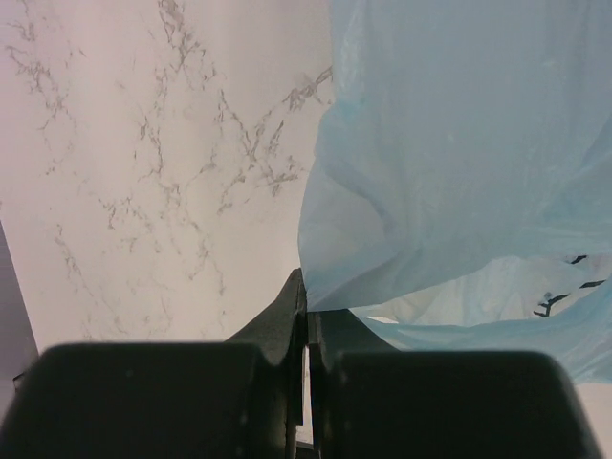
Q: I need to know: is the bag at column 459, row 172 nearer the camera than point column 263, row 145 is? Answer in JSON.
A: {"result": true}
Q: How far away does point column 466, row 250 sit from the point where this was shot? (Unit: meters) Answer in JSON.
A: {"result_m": 0.207}
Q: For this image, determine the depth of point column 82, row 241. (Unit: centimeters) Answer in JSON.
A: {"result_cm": 36.4}
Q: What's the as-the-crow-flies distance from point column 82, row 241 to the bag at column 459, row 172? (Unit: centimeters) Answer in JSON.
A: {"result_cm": 34.7}
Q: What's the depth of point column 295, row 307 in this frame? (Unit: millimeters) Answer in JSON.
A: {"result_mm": 104}
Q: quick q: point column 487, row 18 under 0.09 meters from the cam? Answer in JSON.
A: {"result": false}
